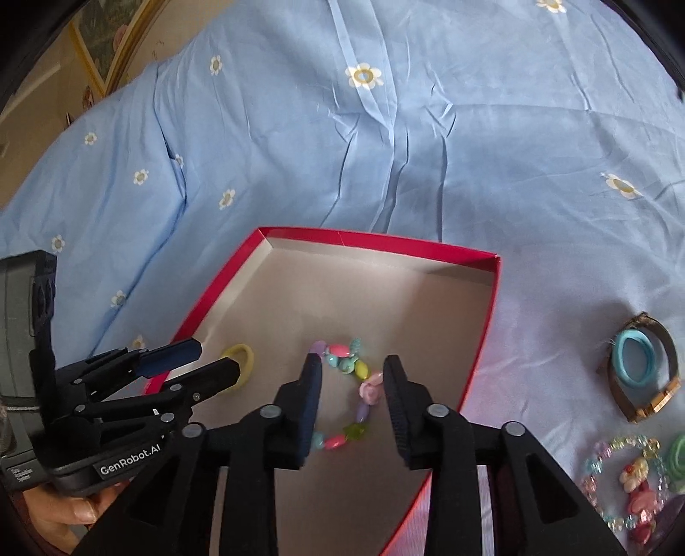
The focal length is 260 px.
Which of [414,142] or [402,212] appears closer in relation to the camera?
[402,212]

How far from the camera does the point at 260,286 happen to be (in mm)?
224

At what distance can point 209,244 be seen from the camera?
366 mm

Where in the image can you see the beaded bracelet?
(349,394)

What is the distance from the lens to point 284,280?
0.217 metres

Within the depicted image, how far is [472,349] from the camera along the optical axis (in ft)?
0.418

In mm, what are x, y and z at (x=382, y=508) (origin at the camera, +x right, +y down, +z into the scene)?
(17, 103, 94)

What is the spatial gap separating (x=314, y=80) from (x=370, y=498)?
442 millimetres

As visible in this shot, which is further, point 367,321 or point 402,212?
point 402,212

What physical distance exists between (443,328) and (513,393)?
5.5 cm

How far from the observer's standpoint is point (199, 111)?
40.1 cm

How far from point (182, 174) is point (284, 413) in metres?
0.705

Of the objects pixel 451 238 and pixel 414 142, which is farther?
pixel 414 142

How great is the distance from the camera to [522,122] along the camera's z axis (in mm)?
201

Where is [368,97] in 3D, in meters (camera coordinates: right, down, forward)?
(0.026, -0.247, 0.264)

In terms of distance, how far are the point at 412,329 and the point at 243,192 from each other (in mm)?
394

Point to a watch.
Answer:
(665, 398)

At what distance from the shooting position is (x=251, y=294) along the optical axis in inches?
8.74

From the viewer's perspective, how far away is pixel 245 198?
1.315 feet
